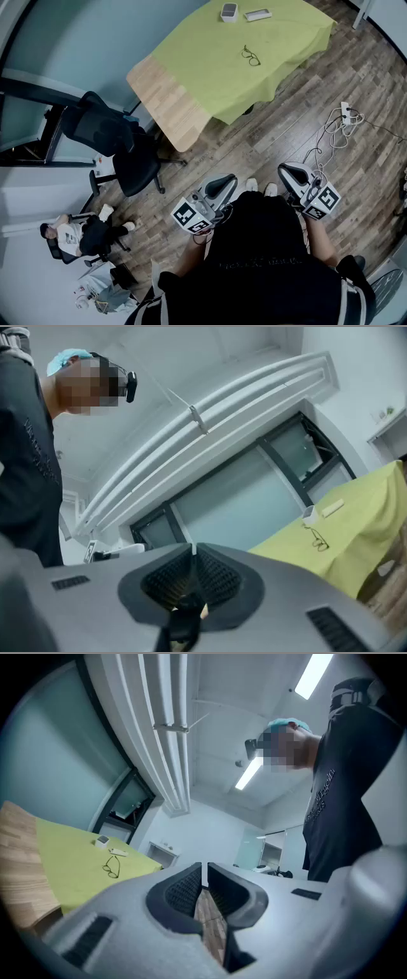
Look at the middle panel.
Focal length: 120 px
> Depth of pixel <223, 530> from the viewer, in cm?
Maybe 146.5 centimeters.
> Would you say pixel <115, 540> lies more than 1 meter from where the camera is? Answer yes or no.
yes
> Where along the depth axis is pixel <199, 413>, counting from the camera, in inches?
It's roughly 36.3 inches from the lens.
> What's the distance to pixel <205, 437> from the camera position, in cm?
Somewhere near 123.7 centimeters.
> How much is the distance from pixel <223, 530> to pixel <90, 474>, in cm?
It comes to 291.7 centimeters.
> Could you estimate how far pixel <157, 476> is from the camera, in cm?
The camera is 140.9 centimeters from pixel <157, 476>.
